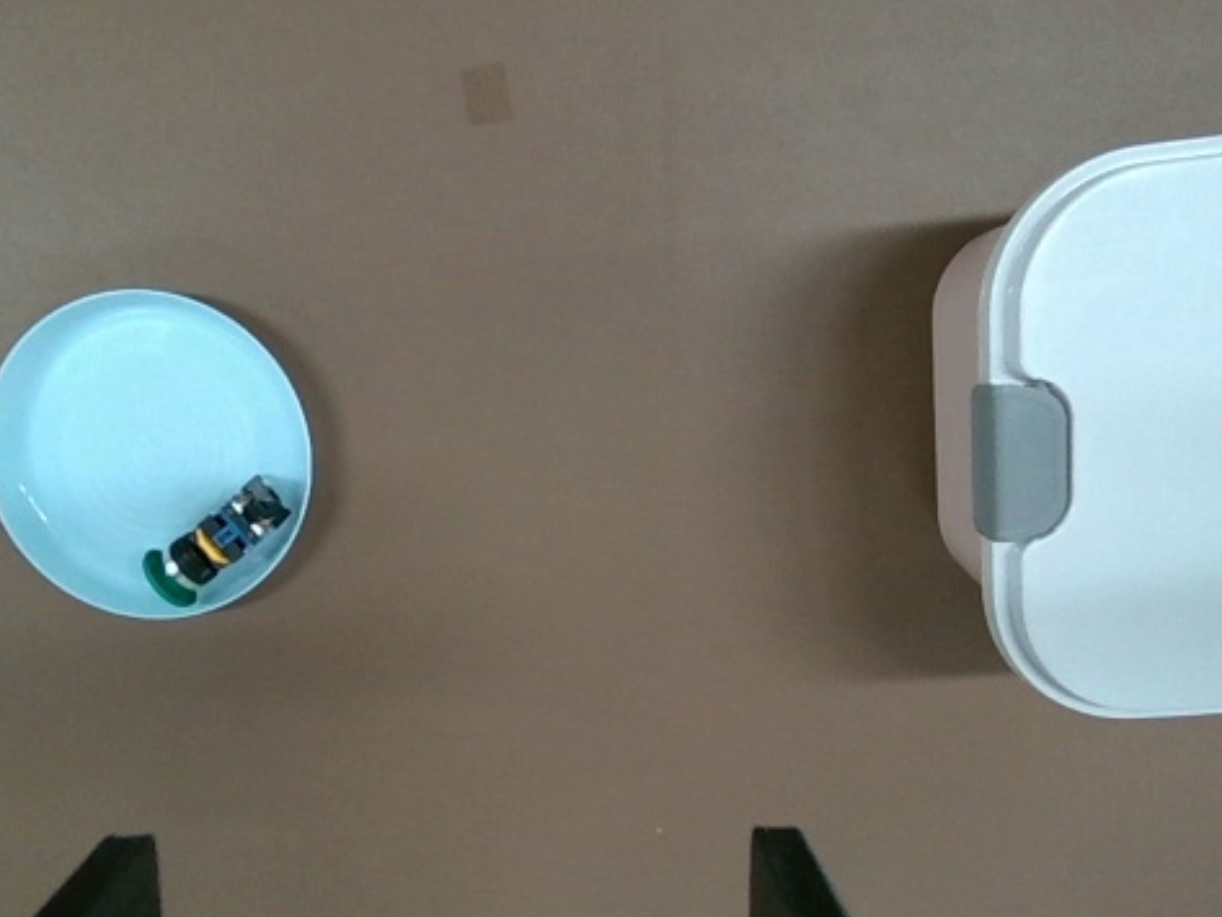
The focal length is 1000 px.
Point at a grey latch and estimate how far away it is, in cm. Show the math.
Position in the image: (1019, 422)
Edge pixels: (1020, 386), (1020, 541)
Size in pixels = 541 - 386 = 155 px
Real size ≈ 6.3 cm
Depth = focal length · real size / size in pixels = 1000 · 6.3 / 155 = 40.6 cm
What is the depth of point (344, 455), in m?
0.566
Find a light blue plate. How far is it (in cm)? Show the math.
Position in the image: (135, 409)
Edge pixels: (26, 335), (265, 574)
Size in pixels = √((265 - 26)² + (574 - 335)²) = 338 px
Real size ≈ 18.4 cm
Depth = focal length · real size / size in pixels = 1000 · 18.4 / 338 = 54.4 cm
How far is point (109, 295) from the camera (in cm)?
53.5
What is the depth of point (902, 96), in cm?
52.1
